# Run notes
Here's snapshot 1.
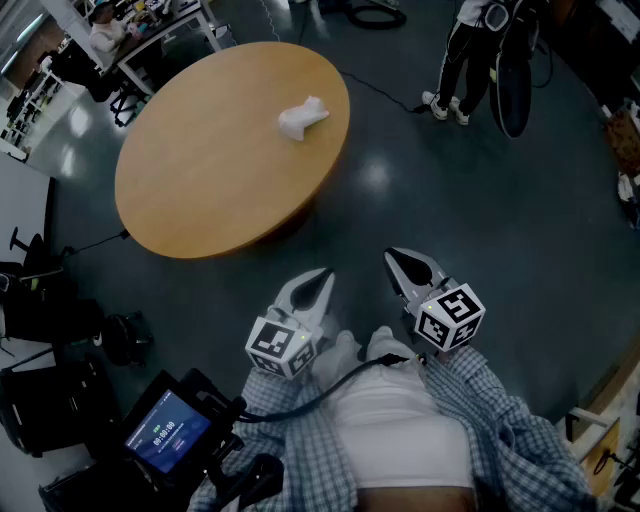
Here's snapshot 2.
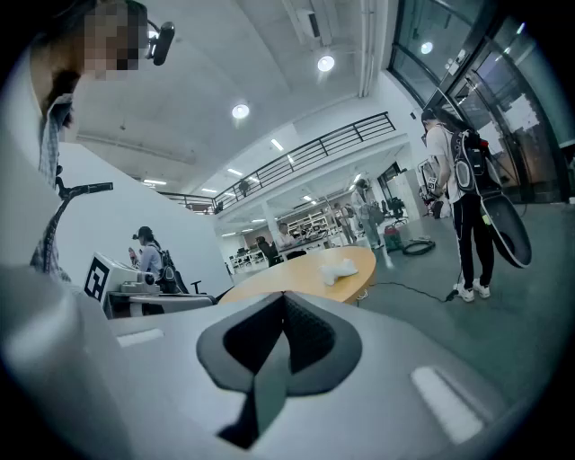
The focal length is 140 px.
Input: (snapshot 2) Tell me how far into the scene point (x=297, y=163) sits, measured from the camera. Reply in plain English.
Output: The distance between the camera and point (x=297, y=163) comes out to 3.74 m.
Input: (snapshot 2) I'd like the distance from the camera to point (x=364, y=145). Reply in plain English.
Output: Along the camera's viewing axis, point (x=364, y=145) is 2.84 m out.
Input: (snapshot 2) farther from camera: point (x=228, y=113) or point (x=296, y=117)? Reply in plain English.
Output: Checking point (x=228, y=113) against point (x=296, y=117), the farther from the camera turns out to be point (x=296, y=117).
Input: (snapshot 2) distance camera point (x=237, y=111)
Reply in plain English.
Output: The distance between the lens and point (x=237, y=111) is 2.88 m.
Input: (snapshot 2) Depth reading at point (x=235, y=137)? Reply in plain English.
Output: Point (x=235, y=137) appears at a camera distance of 3.65 m.
